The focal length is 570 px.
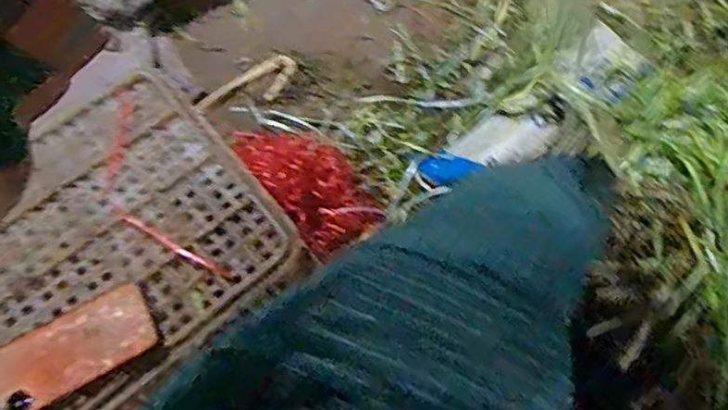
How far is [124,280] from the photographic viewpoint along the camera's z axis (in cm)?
62.6

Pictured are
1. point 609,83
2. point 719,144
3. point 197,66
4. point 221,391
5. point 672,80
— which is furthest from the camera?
point 197,66

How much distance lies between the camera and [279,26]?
1115 millimetres

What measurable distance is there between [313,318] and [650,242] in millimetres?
357

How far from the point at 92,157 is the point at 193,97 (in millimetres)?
353

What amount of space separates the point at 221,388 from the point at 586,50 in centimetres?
73.7

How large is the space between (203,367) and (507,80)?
0.691 m

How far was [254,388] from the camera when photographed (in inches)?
16.25

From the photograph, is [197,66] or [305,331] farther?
[197,66]

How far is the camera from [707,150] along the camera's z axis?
0.575 meters

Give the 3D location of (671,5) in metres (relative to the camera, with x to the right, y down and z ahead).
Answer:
(0.607, -0.397, 1.028)

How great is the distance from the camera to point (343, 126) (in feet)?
3.162

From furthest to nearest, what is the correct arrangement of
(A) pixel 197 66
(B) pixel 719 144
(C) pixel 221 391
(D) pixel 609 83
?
(A) pixel 197 66 > (D) pixel 609 83 > (B) pixel 719 144 > (C) pixel 221 391

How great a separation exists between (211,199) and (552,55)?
582mm

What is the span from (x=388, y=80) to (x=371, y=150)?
0.489 ft

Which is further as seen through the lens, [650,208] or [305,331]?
[650,208]

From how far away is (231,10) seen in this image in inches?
43.49

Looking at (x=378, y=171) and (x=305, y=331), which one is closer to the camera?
(x=305, y=331)

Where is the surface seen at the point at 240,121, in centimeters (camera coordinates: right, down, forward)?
(-20.2, -14.2, 100.0)

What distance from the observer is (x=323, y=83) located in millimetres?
1010

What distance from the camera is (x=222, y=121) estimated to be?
3.286 ft

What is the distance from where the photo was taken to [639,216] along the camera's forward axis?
1.889 ft

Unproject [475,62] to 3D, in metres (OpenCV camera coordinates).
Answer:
(0.195, -0.248, 0.960)
